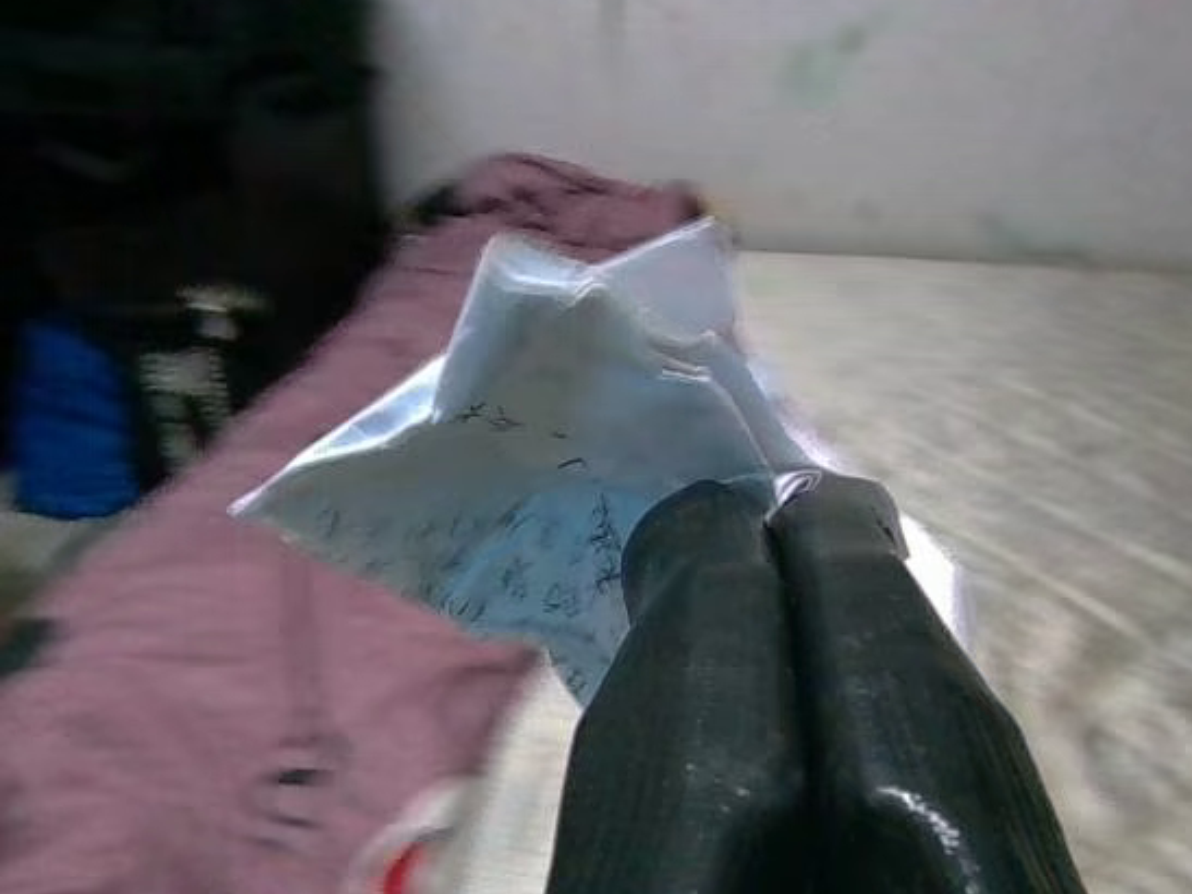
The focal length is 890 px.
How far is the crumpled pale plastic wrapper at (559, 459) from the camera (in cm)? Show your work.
True size ≈ 5.6 cm
Edge pixels: (418, 603), (732, 284)
Apparent size = √((732 − 418)² + (603 − 284)²) = 448 px
Depth = focal length × true size ÷ apparent size = 890 × 5.6 ÷ 448 = 11.1 cm
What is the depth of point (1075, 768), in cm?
54.9
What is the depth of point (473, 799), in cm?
52.8
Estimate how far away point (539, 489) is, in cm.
10.5
